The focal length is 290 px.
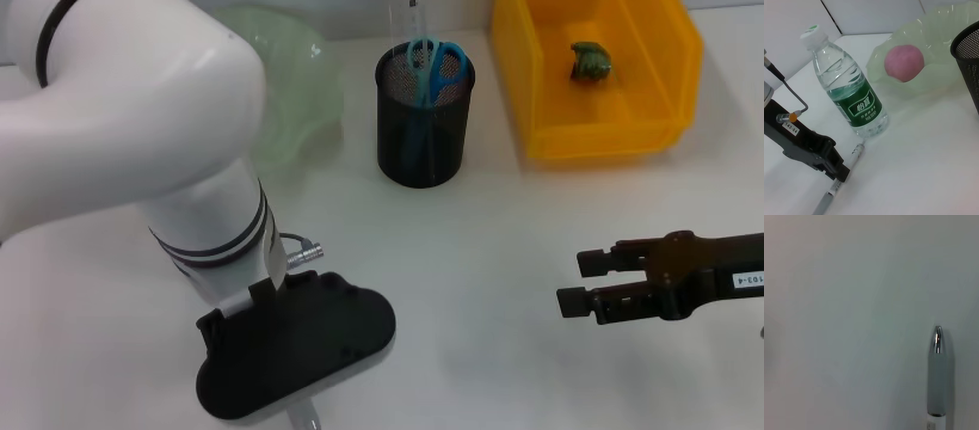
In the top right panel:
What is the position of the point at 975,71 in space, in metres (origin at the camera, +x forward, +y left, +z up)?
(0.288, -0.102, 0.035)

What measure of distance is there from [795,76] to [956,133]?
614 millimetres

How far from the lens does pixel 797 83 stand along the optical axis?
2.621ft

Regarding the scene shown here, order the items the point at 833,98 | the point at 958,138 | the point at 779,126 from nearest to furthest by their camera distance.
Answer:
the point at 779,126 < the point at 958,138 < the point at 833,98

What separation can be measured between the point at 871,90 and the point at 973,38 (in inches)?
6.03

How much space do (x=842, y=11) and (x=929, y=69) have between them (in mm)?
529

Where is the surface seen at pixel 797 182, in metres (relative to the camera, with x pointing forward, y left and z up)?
(0.443, 0.113, -0.117)

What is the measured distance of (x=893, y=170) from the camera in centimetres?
36.4

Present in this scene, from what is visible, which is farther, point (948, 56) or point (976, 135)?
point (948, 56)

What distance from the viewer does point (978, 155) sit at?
32.1 cm

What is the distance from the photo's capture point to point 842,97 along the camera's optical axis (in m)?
0.396

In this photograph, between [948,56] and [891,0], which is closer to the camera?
[948,56]

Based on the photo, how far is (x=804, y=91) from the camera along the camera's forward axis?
726 mm

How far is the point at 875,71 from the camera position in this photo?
507 millimetres

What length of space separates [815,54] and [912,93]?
0.554 ft

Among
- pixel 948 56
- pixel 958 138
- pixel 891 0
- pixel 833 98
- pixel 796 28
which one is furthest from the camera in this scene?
pixel 796 28

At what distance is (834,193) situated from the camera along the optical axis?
37.3 centimetres

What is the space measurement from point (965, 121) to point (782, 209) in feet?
0.919

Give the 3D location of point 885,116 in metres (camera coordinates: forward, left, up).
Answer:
(0.440, -0.021, -0.013)

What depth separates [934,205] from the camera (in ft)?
0.981

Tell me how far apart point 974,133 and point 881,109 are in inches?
5.46

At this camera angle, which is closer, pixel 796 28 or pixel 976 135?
pixel 976 135

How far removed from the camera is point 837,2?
2.727 feet
